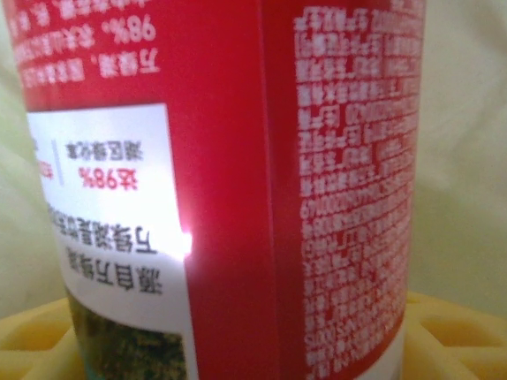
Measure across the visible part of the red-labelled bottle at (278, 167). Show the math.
Physical size ~ 6.4 cm
Endpoints: (41, 167), (414, 167)
Size in the image = 414 - 41 = 373 px
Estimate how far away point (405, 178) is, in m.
0.060
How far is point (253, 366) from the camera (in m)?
0.052
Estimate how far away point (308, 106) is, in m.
0.047
